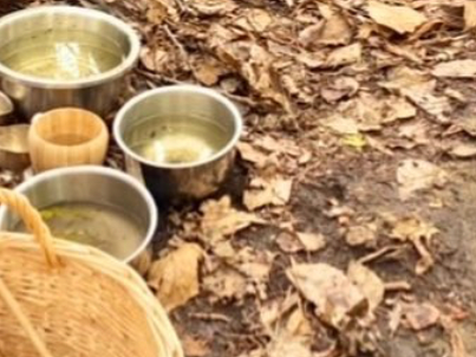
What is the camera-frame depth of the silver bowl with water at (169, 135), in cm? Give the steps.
Opposite edges: (112, 132), (243, 132)
Real size across the view ≈ 29.1 cm
Size in pixels = 243 - 112 = 131 px
Focal length ≈ 1330 px
Depth = focal length · real size / size in pixels = 1330 · 29.1 / 131 = 295.4 cm
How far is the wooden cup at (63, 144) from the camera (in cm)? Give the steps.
Opposite edges: (27, 140), (109, 140)
Real size across the view ≈ 17.5 cm
Size in pixels = 109 - 27 = 82 px
Depth = focal length · real size / size in pixels = 1330 · 17.5 / 82 = 283.8 cm
